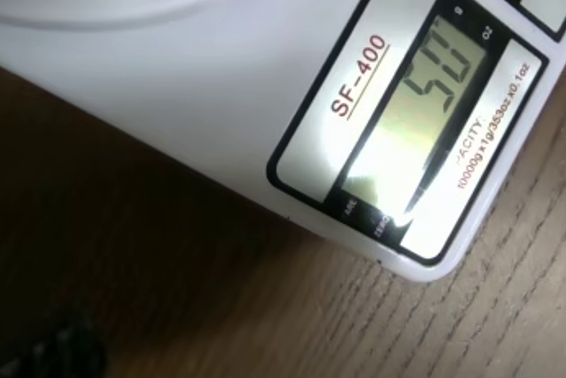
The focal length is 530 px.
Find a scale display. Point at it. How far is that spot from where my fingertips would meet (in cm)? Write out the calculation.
Where the fingertips would meet: at (349, 347), depth ~ 9.5 cm
Scale display: at (390, 148), depth ~ 13.9 cm
Forward = object depth - fingertip depth = 13.9 - 9.5 = 4.4 cm
Right of the fingertips ~ 1.0 cm
Down from the fingertips ~ -3.7 cm
Distance = sqrt(forward**2 + right**2 + down**2) = sqrt(4.4**2 + 1.0**2 + (-3.7)**2) = 5.8 cm
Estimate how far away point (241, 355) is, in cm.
15.1
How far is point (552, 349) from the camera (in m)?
0.175
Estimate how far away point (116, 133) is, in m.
0.140
